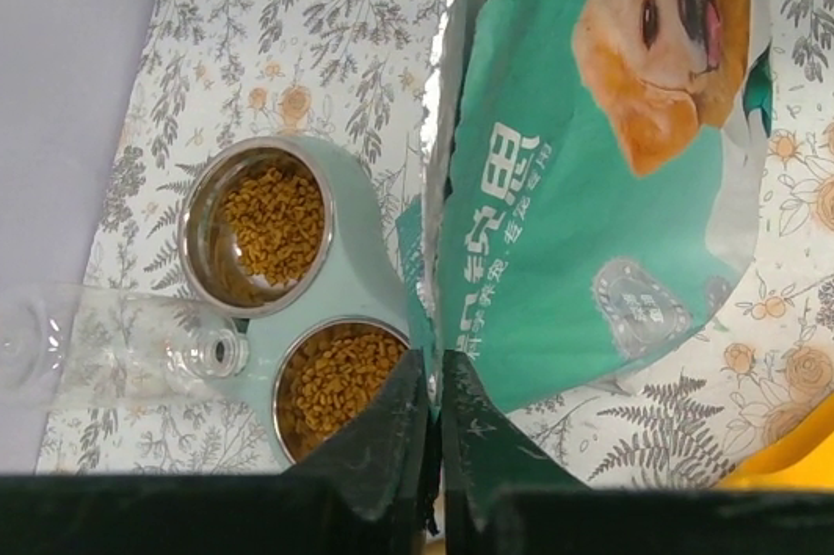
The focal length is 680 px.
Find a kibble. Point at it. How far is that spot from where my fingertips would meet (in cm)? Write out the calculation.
Where the fingertips would meet: pixel (435, 366), depth ≈ 14.9 cm
Kibble: pixel (342, 377), depth ≈ 47.5 cm
Forward = object depth - fingertip depth = 47.5 - 14.9 = 32.6 cm
Right of the fingertips ≈ -7.0 cm
Down from the fingertips ≈ 4.8 cm
Distance = sqrt(forward^2 + right^2 + down^2) = sqrt(32.6^2 + (-7.0)^2 + 4.8^2) = 33.7 cm
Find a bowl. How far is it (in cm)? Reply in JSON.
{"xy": [245, 297], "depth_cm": 50.8}
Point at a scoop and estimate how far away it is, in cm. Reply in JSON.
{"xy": [826, 455], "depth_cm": 34.7}
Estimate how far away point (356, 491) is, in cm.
7.4
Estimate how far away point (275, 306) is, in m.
0.474
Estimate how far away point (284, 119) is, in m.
0.560
